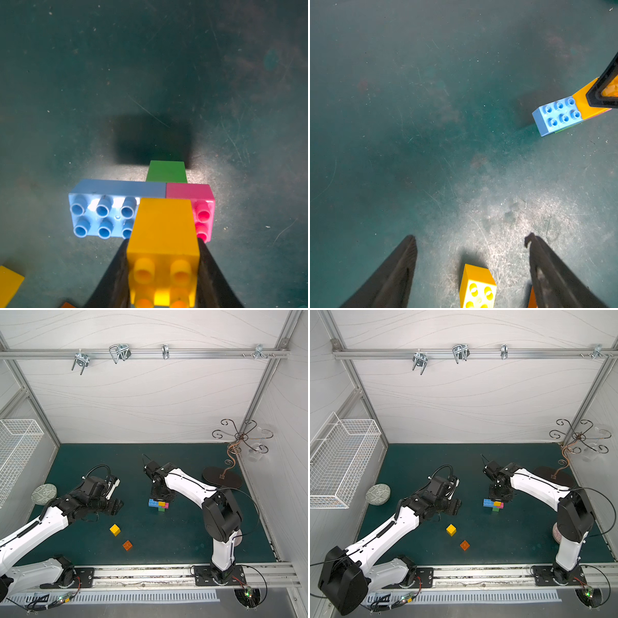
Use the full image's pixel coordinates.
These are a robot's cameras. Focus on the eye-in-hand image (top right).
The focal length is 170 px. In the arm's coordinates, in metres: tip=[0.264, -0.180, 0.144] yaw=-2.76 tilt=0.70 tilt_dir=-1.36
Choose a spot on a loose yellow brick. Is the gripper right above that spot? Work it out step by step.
Loose yellow brick: at (477, 287)
Where the gripper would land: (457, 215)
Gap right in the image ≈ 0.019 m
Gap up in the image ≈ -0.061 m
Image right, in the arm's axes = (cos(yaw), sin(yaw)) = (cos(-2.76), sin(-2.76)) = (-0.928, -0.372)
Image up, in the arm's axes = (-sin(yaw), cos(yaw)) = (0.372, -0.928)
Move = gap right * image right + gap up * image up = 0.019 * (-0.928, -0.372) + (-0.061) * (0.372, -0.928) = (-0.040, 0.050) m
Goal = tip + move = (0.264, -0.180) + (-0.040, 0.050) = (0.224, -0.130) m
Distance to move = sqrt((-0.040)^2 + 0.050^2) = 0.064 m
Lined up (within 0.02 m)? 0.064 >= 0.02, so no
